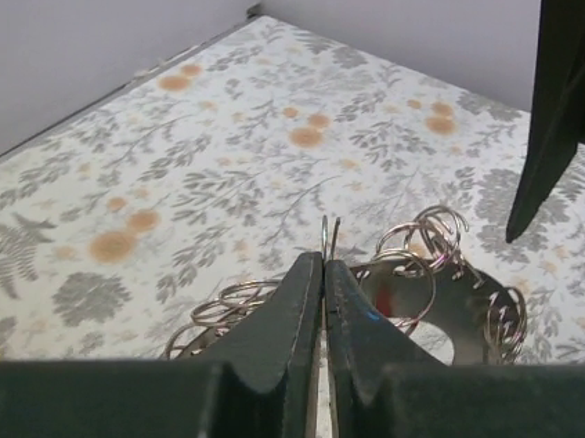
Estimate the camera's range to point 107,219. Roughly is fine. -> Roughly 54 centimetres
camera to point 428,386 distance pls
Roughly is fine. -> Roughly 3 centimetres
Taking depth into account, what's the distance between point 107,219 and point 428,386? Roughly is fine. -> Roughly 55 centimetres
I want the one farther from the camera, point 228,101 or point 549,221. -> Point 228,101
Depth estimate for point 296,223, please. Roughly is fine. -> Roughly 55 centimetres
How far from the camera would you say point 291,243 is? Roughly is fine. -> Roughly 53 centimetres
